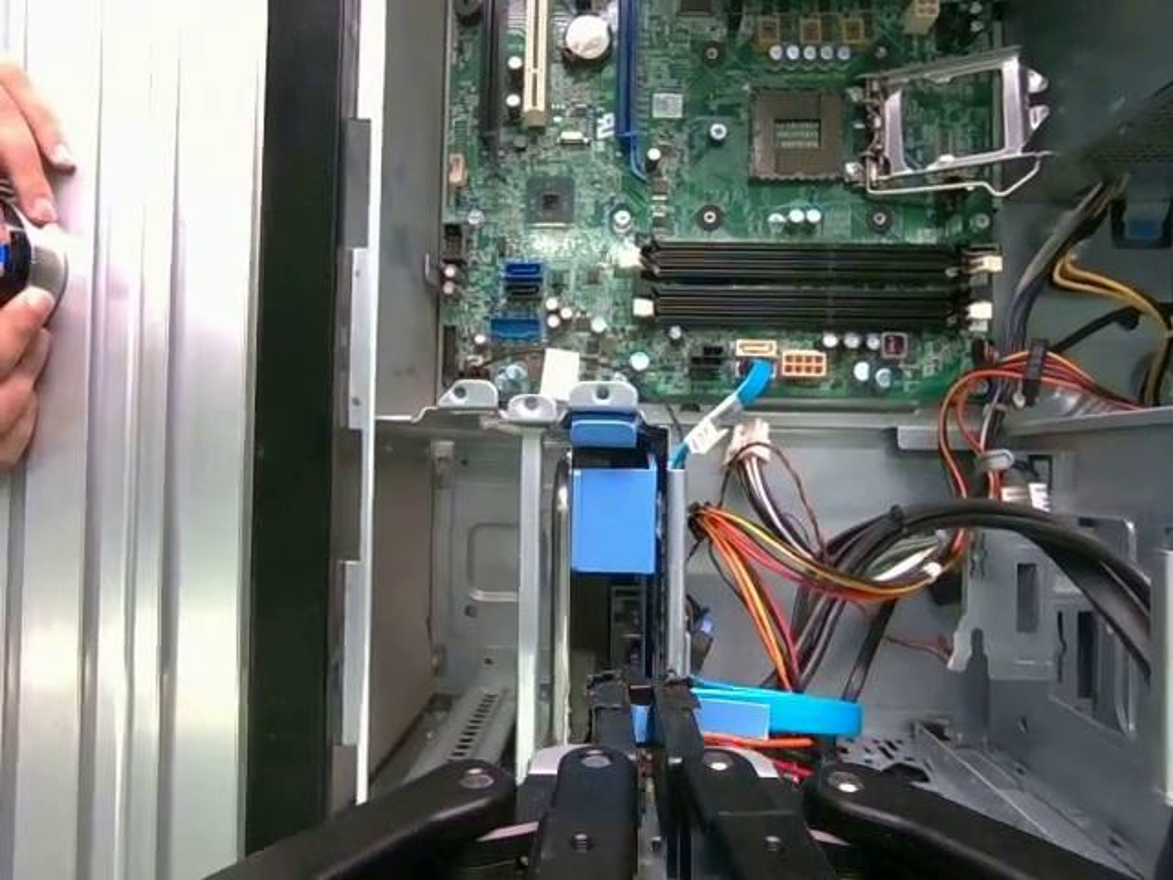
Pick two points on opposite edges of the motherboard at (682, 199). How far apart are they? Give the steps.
Physical size ≈ 24.7 cm
Edge pixels: (447, 197), (995, 203)
Apparent size = sqrt((995 - 447)^2 + (203 - 197)^2) = 548 px
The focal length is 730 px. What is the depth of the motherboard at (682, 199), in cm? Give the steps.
Depth = focal length * physical size / apparent size = 730 * 24.7 / 548 = 32.9 cm
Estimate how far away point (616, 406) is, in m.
0.18
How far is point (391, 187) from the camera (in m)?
0.27
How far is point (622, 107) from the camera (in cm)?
32.2
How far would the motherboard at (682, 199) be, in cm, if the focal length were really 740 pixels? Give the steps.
Depth = focal length * physical size / apparent size = 740 * 24.7 / 548 = 33.4 cm
